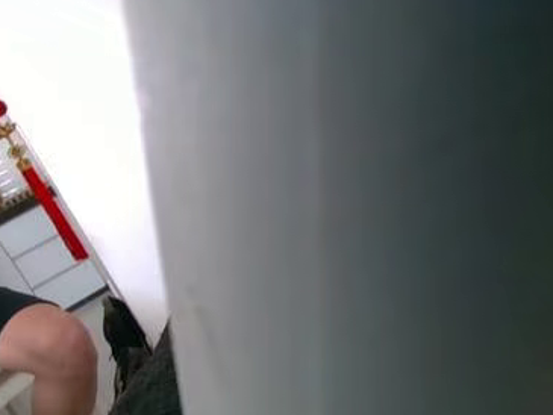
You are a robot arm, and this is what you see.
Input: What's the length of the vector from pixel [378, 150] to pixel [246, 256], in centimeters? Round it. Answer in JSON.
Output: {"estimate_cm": 2}
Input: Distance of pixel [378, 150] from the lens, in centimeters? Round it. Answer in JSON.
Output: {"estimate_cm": 5}
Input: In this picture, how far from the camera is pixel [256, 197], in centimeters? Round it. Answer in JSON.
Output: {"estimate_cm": 6}
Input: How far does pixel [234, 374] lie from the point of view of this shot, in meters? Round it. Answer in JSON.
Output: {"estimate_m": 0.06}
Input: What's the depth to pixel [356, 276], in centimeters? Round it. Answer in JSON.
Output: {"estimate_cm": 5}
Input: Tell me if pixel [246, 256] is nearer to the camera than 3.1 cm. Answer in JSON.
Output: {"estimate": false}
